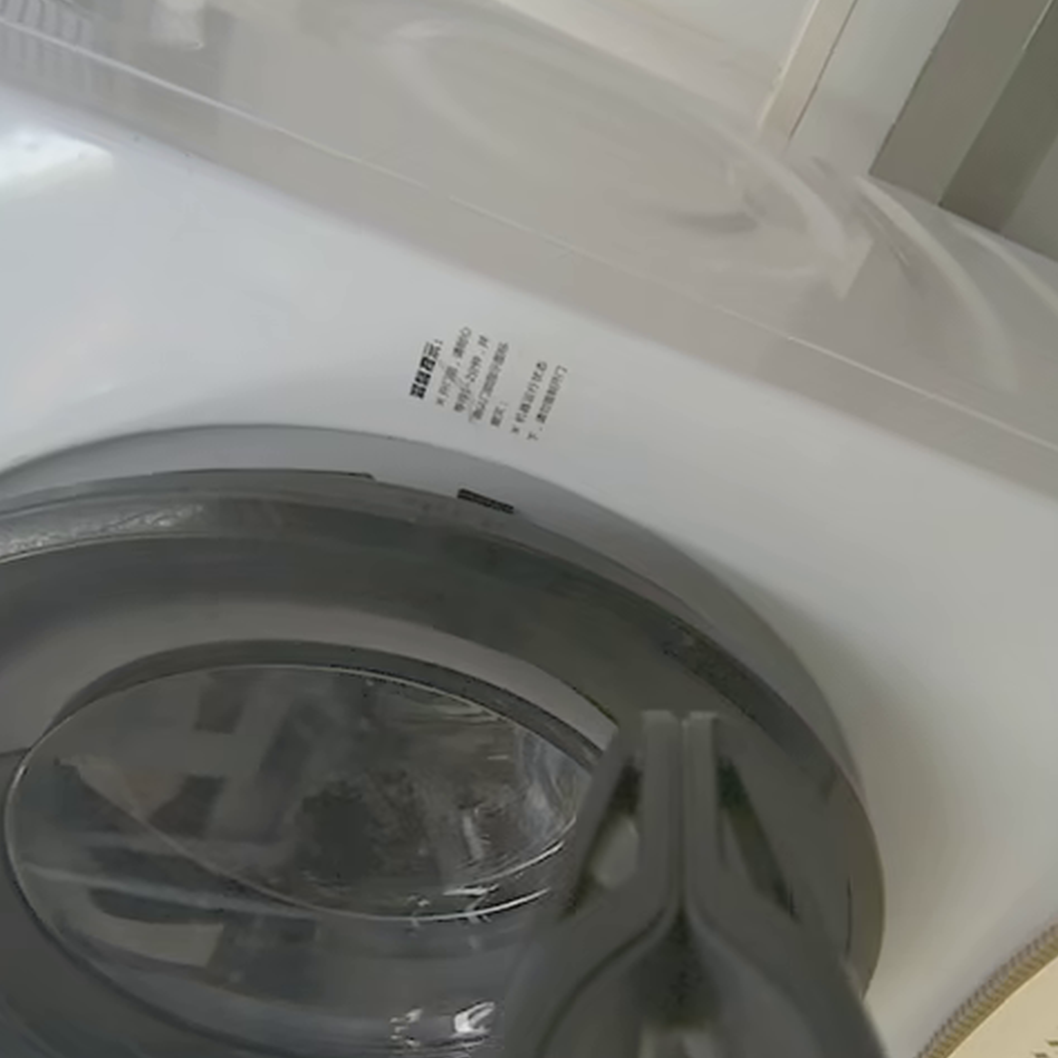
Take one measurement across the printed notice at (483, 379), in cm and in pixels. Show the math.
Physical size ≈ 4.6 cm
Edges: (419, 356), (555, 406)
Size in pixels = sqrt((555 - 419)^2 + (406 - 356)^2) = 145 px
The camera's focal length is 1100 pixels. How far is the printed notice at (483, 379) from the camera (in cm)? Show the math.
Distance from the camera = focal length * physical size / size in pixels = 1100 * 4.6 / 145 = 34.9 cm
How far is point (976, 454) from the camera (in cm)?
38.7
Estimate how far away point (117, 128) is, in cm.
30.8
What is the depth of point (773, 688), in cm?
37.9
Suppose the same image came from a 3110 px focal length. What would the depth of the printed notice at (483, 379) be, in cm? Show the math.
Distance from the camera = focal length * physical size / size in pixels = 3110 * 4.6 / 145 = 98.7 cm
